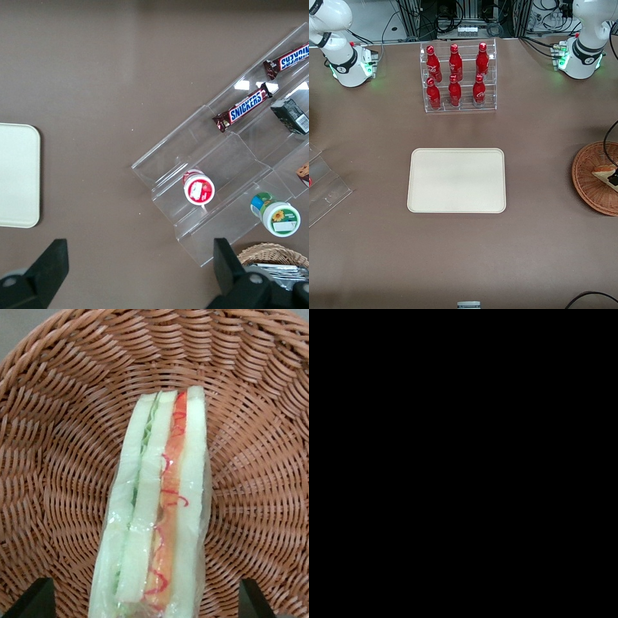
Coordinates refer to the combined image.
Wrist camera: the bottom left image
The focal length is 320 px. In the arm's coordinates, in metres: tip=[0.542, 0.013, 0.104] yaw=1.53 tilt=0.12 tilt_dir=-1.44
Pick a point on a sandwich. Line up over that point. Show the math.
Sandwich: at (154, 527)
Spot straight below the gripper: (149, 583)
Offset right in the image ≈ 0.003 m
Offset up in the image ≈ 0.031 m
Image right, in the arm's axes = (cos(yaw), sin(yaw)) = (cos(1.53), sin(1.53)) = (0.041, 0.999)
Image up, in the arm's axes = (-sin(yaw), cos(yaw)) = (-0.999, 0.041)
Move = offset right * image right + offset up * image up = 0.003 * (0.041, 0.999) + 0.031 * (-0.999, 0.041) = (-0.031, 0.004) m
Goal = tip + move = (0.542, 0.013) + (-0.031, 0.004) = (0.511, 0.017) m
Length of the move = sqrt((-0.031)^2 + 0.004^2) = 0.031 m
Already lined up (within 0.02 m)? 0.031 >= 0.02, so no
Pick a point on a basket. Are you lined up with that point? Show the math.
Basket: at (301, 445)
Spot straight below the gripper: (149, 583)
Offset right in the image ≈ 0.097 m
Offset up in the image ≈ 0.065 m
Image right, in the arm's axes = (cos(yaw), sin(yaw)) = (cos(1.53), sin(1.53)) = (0.041, 0.999)
Image up, in the arm's axes = (-sin(yaw), cos(yaw)) = (-0.999, 0.041)
Move = offset right * image right + offset up * image up = 0.097 * (0.041, 0.999) + 0.065 * (-0.999, 0.041) = (-0.061, 0.100) m
Goal = tip + move = (0.542, 0.013) + (-0.061, 0.100) = (0.481, 0.113) m
Length of the move = sqrt((-0.061)^2 + 0.100^2) = 0.117 m
Lined up (within 0.02 m)? 0.117 >= 0.02, so no
